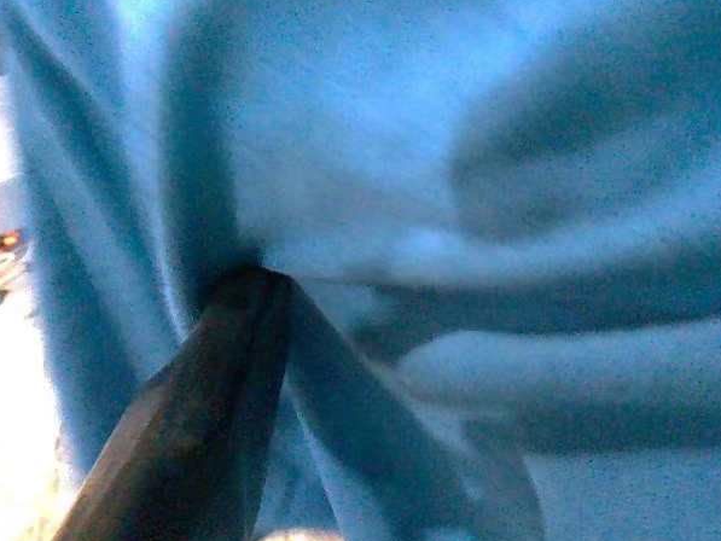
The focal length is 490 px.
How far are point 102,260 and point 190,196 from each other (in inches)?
1.32

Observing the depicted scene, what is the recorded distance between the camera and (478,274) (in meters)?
0.072

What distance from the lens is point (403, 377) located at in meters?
0.099

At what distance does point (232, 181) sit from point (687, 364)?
0.069 m

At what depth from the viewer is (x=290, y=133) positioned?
67mm

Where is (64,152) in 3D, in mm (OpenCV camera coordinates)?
(-56, -22, 94)

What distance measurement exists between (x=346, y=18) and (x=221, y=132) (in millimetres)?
23

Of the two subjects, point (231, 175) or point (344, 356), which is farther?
point (344, 356)

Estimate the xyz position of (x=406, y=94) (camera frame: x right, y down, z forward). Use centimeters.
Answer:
(0.6, -2.2, 6.0)

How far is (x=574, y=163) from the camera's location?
0.195 feet

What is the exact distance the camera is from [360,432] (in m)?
0.104

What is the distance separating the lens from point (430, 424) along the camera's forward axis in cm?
10.3

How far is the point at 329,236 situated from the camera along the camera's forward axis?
78 mm

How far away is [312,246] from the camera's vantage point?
0.081 metres

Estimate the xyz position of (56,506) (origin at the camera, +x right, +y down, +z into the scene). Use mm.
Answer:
(-549, 426, 901)

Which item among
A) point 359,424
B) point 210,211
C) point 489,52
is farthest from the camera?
point 359,424

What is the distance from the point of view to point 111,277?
0.323 ft

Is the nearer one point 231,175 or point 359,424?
point 231,175

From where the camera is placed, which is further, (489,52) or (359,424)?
(359,424)

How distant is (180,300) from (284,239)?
0.070 ft

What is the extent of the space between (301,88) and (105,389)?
0.253ft

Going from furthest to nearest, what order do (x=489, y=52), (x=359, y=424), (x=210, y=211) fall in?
(x=359, y=424) > (x=210, y=211) > (x=489, y=52)
